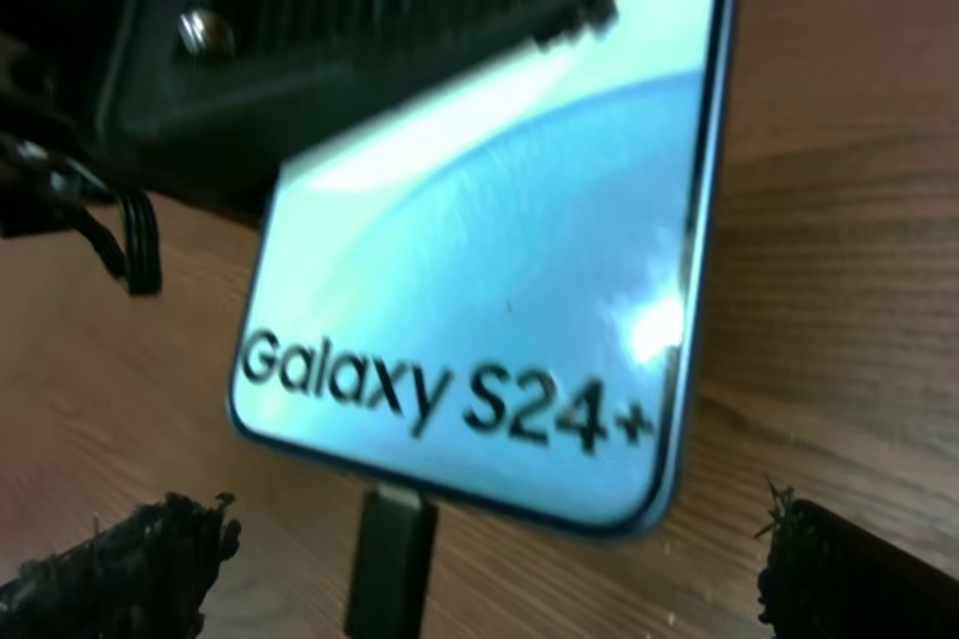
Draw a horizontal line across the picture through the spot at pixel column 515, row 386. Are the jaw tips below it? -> Yes.
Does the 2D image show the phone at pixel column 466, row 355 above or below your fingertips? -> Above.
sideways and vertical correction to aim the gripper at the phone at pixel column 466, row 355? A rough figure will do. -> Left 4 mm, up 34 mm.
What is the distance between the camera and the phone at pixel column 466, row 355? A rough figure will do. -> 78 mm.
